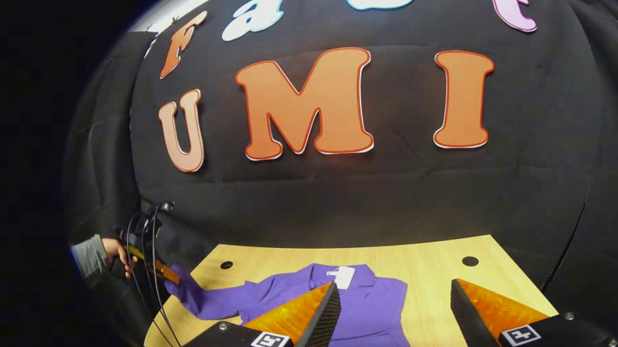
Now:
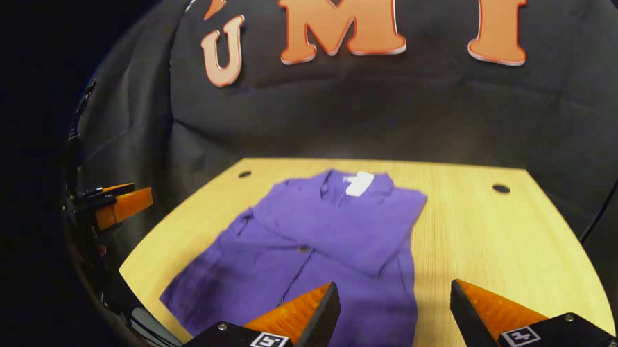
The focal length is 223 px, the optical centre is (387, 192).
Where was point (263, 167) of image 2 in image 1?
[243, 256]
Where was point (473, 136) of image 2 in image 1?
[440, 216]
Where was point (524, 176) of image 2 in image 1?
[489, 242]
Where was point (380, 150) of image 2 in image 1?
[355, 239]
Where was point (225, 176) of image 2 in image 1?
[206, 265]
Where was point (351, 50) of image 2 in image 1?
[318, 149]
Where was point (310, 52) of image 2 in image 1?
[275, 149]
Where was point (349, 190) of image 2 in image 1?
[336, 285]
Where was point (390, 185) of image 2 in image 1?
[371, 276]
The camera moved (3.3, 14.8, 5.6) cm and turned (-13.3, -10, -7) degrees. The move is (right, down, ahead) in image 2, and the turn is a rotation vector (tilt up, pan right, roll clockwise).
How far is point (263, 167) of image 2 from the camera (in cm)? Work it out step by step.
Match in image 1: (243, 256)
Lens distortion: too large to triangulate
Depth by eye: about 73.8 cm
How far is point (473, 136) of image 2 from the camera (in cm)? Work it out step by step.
Match in image 1: (440, 216)
Lens distortion: too large to triangulate
Depth by eye: about 61.4 cm
